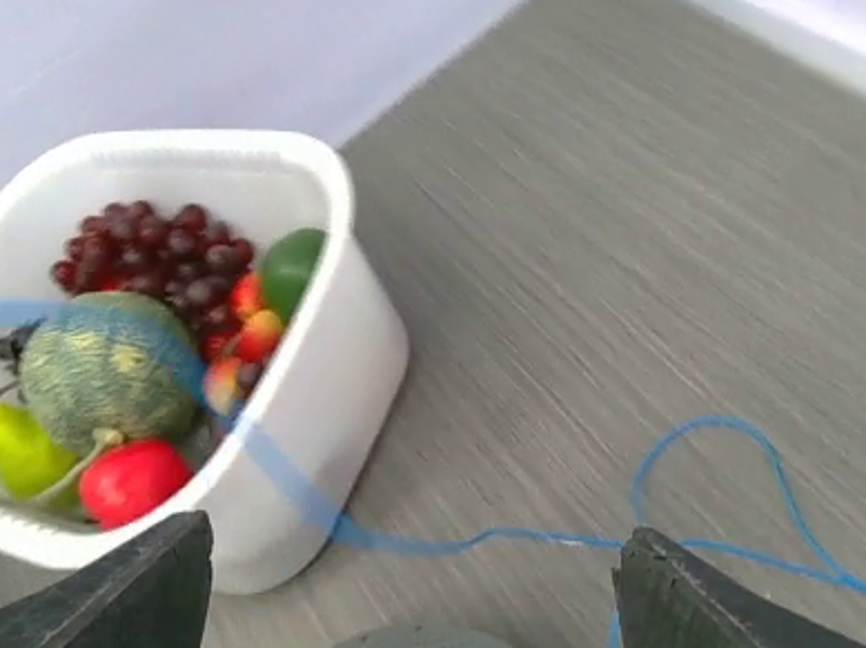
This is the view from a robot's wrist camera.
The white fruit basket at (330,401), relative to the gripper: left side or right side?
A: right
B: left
B
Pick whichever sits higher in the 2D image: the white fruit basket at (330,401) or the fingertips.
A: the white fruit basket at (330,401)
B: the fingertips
A
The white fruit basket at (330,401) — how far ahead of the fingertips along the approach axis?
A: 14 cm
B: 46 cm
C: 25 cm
C
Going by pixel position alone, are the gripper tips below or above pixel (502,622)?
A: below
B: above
B
